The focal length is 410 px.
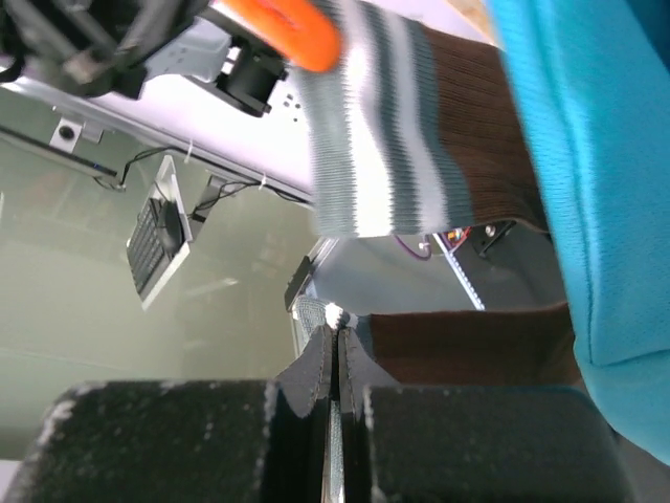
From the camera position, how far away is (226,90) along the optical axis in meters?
0.499

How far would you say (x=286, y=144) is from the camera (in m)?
0.717

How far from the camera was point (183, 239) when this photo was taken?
66.4 cm

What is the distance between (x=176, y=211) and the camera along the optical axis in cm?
66.9

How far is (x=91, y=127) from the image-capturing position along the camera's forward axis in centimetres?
64.2

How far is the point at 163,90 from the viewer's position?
0.642m

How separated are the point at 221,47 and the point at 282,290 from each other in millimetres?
596

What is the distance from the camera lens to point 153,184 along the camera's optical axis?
28.75 inches

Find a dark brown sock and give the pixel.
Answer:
[471, 341]

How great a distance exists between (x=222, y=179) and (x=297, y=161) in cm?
14.1

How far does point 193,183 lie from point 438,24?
486mm

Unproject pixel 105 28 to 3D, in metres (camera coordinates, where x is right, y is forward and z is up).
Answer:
(-0.099, 0.173, 0.091)

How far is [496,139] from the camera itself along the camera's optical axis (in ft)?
0.546

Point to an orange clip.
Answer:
(283, 21)

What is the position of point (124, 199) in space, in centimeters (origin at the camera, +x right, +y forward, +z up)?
(-41.0, 77.5, 8.6)
